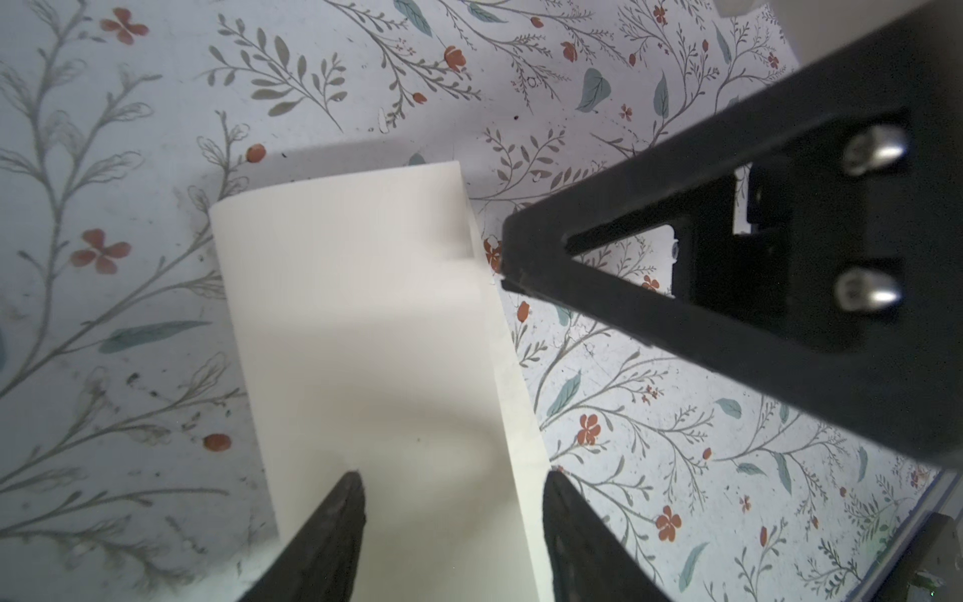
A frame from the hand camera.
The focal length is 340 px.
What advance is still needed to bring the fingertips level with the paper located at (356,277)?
1.7 inches
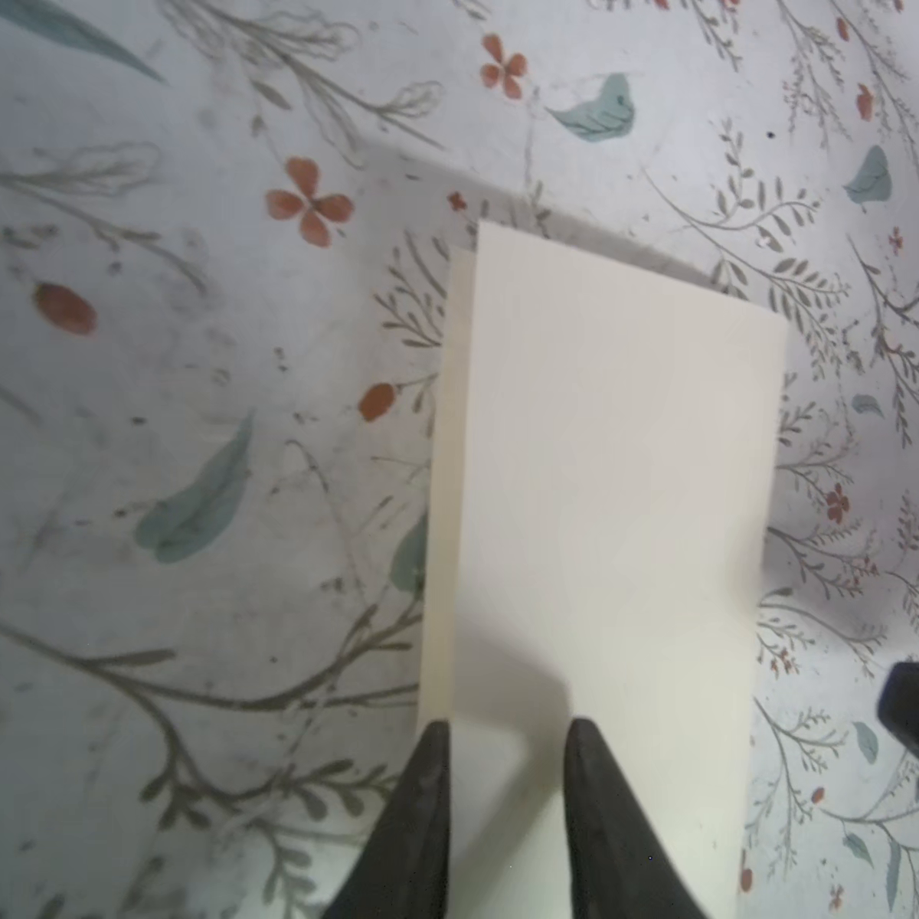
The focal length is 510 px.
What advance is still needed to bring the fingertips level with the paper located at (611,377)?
1.6 inches
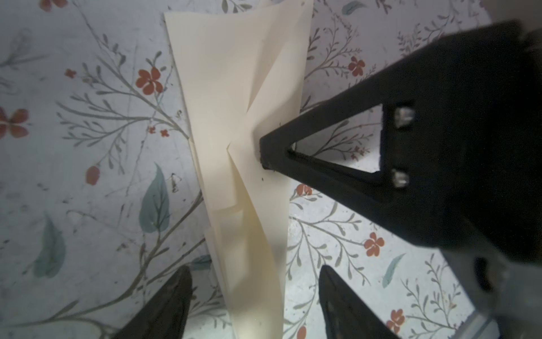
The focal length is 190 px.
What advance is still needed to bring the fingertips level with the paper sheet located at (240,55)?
2.6 inches
